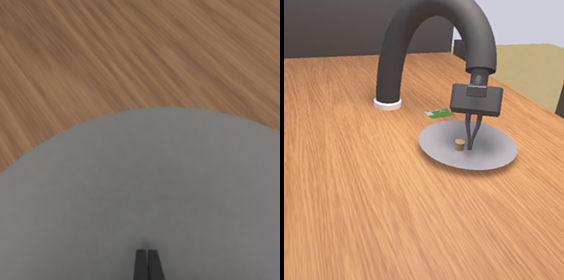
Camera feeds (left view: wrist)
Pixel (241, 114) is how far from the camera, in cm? 17.8 centimeters
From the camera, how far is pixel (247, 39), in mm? 200 millimeters
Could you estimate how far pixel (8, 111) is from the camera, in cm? 18.5 centimeters
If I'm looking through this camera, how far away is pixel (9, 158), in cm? 17.2 centimeters
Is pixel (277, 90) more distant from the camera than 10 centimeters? yes
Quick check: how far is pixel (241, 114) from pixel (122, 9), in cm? 12.6 centimeters
